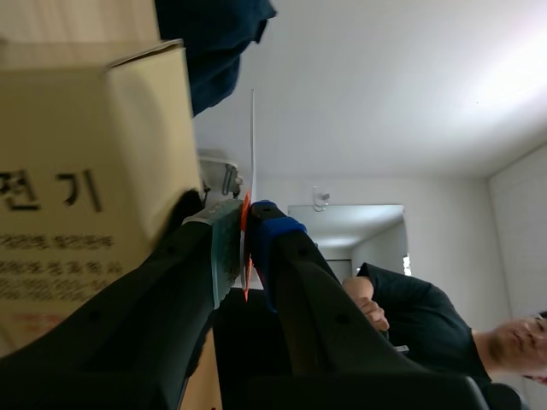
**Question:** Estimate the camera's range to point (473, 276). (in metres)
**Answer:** about 2.318 m

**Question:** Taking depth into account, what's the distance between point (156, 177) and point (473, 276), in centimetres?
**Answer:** about 263.6 cm

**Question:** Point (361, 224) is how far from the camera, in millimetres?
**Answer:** about 2877 mm

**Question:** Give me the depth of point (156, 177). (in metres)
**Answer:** about 0.166 m

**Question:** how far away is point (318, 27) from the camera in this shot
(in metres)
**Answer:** about 1.189 m

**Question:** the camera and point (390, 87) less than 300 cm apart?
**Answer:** yes

